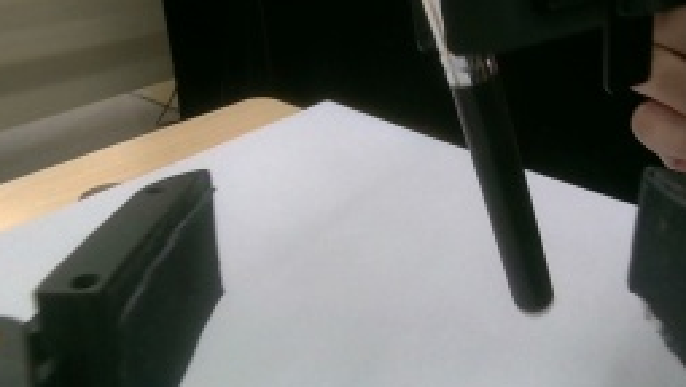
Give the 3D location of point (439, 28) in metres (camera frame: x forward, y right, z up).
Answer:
(0.124, 0.021, 0.036)

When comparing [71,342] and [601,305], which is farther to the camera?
[601,305]

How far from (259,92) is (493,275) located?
127.8 cm

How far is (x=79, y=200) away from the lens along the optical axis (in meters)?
0.475

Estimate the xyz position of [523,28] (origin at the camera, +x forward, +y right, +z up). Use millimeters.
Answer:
(119, 38, 35)

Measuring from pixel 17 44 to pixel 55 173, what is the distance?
3.785 feet

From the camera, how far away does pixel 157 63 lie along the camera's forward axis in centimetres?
183.1

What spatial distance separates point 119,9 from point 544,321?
162.8cm

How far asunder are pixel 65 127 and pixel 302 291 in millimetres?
1763

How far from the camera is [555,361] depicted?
12.46 inches

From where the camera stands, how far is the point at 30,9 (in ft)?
4.781

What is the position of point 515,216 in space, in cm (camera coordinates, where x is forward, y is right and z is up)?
(14.5, 4.3, -0.6)

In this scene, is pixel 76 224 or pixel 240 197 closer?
pixel 76 224

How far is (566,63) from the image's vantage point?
3.075 feet

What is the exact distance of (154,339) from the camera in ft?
0.260

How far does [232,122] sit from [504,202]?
0.506 m

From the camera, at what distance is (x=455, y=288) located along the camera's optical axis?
36.7 centimetres

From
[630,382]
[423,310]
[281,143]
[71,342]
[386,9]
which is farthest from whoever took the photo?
[386,9]

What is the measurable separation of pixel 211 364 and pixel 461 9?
9.77 inches

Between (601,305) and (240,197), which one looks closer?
(601,305)

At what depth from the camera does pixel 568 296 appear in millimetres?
364

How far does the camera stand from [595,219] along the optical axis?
44.2 cm

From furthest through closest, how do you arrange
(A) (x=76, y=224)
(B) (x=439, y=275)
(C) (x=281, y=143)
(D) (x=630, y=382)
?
(C) (x=281, y=143) → (A) (x=76, y=224) → (B) (x=439, y=275) → (D) (x=630, y=382)
